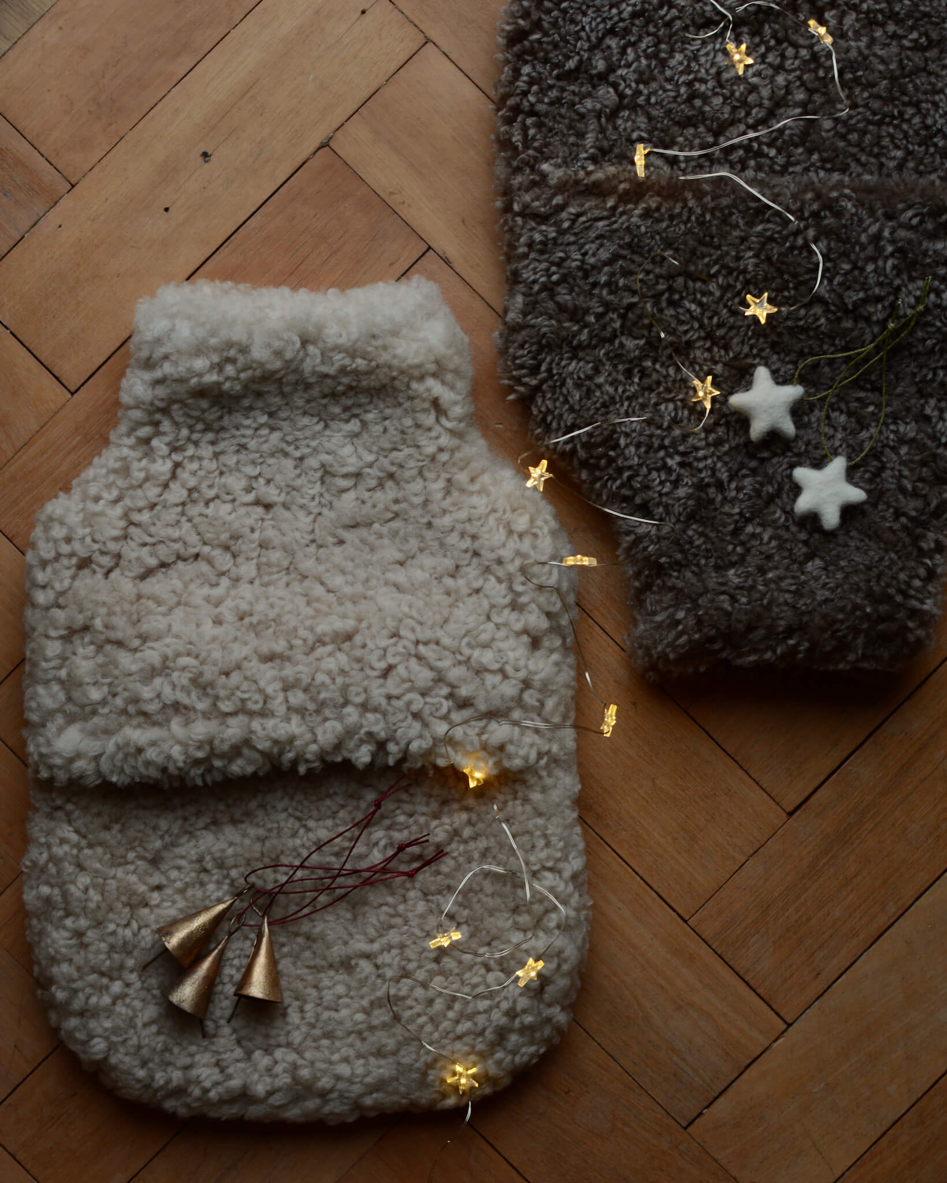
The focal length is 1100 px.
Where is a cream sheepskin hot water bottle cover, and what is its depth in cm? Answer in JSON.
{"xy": [302, 711], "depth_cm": 46.4}
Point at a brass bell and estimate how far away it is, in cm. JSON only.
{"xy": [260, 970], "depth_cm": 46.2}
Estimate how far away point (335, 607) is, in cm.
47.2
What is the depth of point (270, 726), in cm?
46.0
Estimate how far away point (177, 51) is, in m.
0.503
